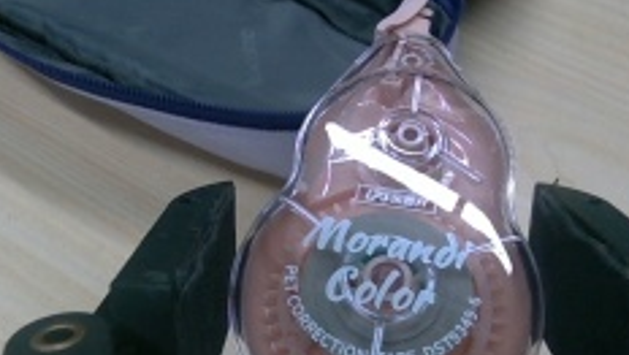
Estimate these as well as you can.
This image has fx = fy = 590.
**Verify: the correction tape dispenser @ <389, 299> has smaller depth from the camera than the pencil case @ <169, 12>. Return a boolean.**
true

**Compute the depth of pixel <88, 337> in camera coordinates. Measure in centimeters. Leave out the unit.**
6.6

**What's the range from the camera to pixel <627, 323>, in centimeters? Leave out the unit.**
7.0

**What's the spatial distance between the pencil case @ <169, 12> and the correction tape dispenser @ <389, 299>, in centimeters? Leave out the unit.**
22.5

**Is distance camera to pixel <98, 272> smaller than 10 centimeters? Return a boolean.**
false

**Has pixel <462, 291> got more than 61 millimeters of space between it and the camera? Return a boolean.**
true

